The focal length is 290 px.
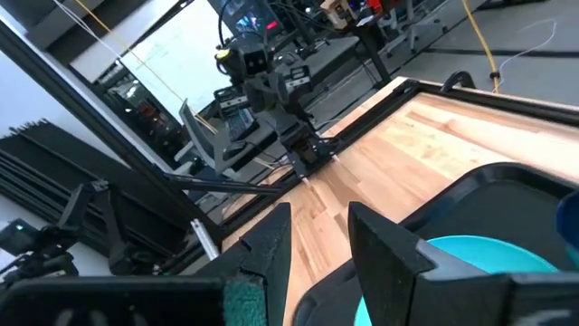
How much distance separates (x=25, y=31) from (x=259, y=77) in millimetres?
3812

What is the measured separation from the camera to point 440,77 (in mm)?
2653

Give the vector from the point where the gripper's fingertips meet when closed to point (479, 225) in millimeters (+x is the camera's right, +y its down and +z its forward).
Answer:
(269, 75, 333)

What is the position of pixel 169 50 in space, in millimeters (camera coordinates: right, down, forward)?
(-1304, -1172, 3030)

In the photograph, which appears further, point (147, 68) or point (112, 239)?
point (147, 68)

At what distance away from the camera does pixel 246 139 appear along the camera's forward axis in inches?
50.26

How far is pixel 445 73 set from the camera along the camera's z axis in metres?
2.655

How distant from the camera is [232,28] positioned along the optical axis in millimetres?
1434

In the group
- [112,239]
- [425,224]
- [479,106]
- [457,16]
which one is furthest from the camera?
[457,16]

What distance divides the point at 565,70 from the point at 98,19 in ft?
13.408

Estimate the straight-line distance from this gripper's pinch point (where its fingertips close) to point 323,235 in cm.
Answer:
54.7

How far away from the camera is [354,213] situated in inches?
3.85

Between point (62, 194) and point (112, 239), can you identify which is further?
point (62, 194)

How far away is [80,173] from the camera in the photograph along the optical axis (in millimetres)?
2704

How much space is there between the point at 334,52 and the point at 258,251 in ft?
4.130

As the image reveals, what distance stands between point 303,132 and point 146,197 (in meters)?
2.872

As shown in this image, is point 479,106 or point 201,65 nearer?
point 479,106

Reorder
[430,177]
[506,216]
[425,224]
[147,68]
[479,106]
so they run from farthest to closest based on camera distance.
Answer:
[147,68]
[479,106]
[430,177]
[425,224]
[506,216]

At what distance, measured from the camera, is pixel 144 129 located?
11.731 ft

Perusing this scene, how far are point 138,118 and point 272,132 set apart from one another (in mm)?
2991

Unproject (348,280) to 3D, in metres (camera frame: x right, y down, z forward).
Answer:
(0.093, 0.203, 0.509)

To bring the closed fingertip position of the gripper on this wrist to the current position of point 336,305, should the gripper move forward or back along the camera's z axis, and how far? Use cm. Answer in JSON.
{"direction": "forward", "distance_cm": 37.6}

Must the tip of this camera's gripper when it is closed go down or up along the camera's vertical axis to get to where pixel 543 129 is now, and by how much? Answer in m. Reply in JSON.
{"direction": "up", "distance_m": 0.078}

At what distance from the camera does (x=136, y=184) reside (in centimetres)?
317.3

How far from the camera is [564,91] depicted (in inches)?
66.79

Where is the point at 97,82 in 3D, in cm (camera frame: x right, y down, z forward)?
(-229.3, -93.0, 336.8)

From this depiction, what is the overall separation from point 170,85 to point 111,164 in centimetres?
105.8
